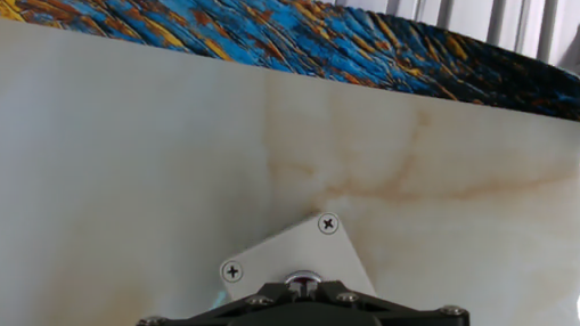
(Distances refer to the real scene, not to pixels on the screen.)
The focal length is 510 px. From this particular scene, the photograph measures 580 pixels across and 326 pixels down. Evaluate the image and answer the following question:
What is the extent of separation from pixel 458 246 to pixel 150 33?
280mm

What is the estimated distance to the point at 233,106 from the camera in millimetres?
387

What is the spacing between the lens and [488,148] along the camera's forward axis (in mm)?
385

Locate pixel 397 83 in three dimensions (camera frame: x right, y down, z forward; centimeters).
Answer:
(8.2, -6.1, 39.2)

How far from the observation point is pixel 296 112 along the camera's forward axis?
38.7 cm

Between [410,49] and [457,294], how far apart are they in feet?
0.609

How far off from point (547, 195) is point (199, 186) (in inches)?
10.21

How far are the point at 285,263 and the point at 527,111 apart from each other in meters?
0.230

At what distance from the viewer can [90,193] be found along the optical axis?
378 mm

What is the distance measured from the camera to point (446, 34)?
0.369m

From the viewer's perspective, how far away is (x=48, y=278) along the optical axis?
14.62 inches

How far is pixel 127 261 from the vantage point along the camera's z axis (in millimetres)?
373

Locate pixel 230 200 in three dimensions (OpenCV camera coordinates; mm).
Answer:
(-43, 27, 379)

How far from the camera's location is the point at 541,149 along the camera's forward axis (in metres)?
0.385

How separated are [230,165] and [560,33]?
0.277m

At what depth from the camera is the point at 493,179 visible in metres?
0.383

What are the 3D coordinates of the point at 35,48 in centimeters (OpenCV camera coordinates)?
(-18.8, -8.5, 38.8)

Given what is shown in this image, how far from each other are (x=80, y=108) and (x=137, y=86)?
0.044 metres
